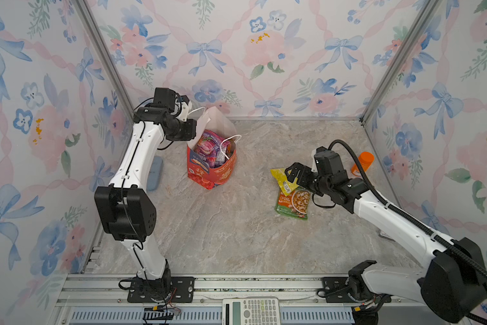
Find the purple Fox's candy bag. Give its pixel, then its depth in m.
(213, 148), 0.852 m
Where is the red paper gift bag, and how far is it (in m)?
(211, 156), 0.844 m
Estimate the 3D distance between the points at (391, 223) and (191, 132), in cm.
56.7
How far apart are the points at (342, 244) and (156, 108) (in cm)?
76.2
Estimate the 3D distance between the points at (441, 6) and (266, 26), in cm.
59.0
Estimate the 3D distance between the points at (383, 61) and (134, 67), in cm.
106.2
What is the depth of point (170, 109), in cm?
68.9
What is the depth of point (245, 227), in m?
0.886
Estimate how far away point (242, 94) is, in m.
1.162
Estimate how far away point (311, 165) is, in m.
1.056
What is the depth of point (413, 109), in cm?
93.3
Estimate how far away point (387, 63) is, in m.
1.028
